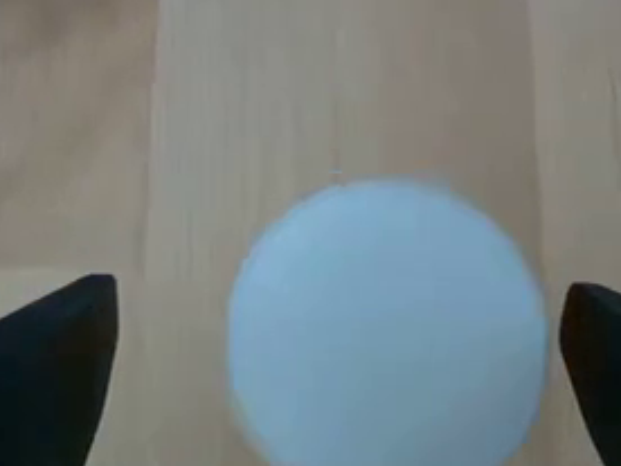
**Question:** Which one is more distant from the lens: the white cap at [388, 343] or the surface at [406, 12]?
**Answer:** Looks like the surface at [406, 12].

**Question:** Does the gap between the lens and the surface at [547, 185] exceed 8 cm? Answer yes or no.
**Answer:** yes

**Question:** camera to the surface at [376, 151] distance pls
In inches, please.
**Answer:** The camera is 7 in from the surface at [376, 151].

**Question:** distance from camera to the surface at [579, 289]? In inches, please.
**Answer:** 4 in or so.

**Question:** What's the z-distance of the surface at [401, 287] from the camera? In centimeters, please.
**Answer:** 10 cm, roughly.

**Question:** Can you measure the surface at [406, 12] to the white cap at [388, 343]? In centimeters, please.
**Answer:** About 11 cm.

